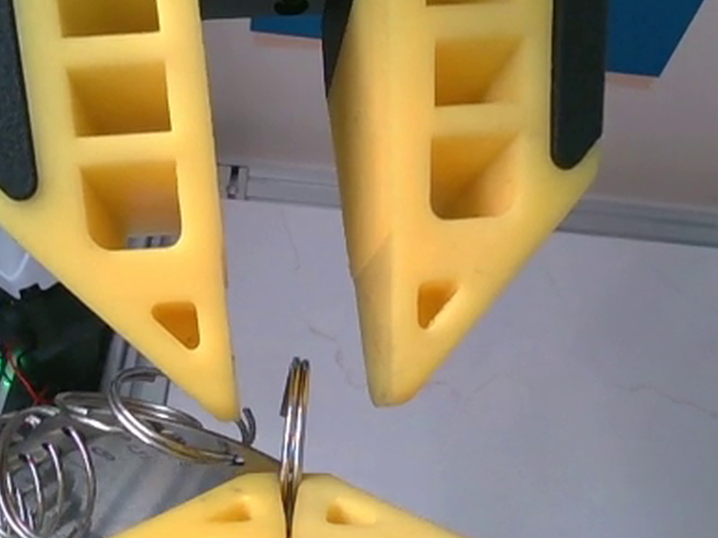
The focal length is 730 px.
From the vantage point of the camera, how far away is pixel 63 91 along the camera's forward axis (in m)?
0.077

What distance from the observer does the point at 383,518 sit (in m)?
0.080

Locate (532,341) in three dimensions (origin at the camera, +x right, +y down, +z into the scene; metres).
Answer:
(0.156, 0.065, 0.683)

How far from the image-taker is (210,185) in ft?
0.267

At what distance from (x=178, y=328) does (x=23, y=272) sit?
38.9 centimetres

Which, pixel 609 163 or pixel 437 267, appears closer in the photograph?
pixel 437 267

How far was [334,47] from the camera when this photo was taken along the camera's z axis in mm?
125

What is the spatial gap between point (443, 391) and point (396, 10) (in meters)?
0.567

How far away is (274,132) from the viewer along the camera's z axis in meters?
0.792

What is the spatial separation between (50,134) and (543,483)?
22.76 inches

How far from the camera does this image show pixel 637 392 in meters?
0.668

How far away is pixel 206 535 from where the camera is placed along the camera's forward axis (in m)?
0.073

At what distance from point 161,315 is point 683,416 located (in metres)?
0.663

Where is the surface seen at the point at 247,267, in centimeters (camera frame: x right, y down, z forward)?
(-10.6, -0.2, 67.6)

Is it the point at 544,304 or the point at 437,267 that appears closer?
the point at 437,267

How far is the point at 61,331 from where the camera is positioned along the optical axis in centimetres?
46.8

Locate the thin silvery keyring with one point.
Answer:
(291, 396)

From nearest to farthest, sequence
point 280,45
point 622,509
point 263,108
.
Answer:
point 622,509 → point 280,45 → point 263,108
